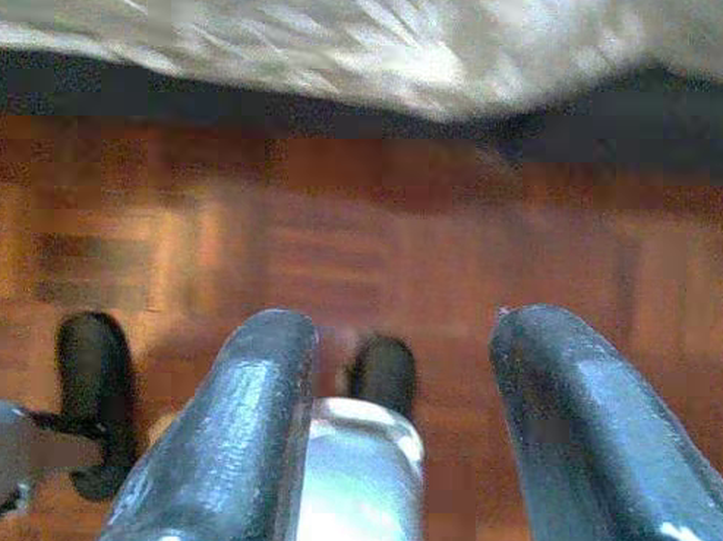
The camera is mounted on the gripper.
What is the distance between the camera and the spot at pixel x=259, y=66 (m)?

0.403 m.

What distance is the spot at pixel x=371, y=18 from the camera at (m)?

0.352 m.

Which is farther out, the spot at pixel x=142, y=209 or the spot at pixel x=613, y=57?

The spot at pixel x=142, y=209.

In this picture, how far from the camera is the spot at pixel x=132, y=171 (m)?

0.674 m.

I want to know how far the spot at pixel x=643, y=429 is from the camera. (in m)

0.062 m.

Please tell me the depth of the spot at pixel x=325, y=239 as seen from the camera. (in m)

0.670 m.

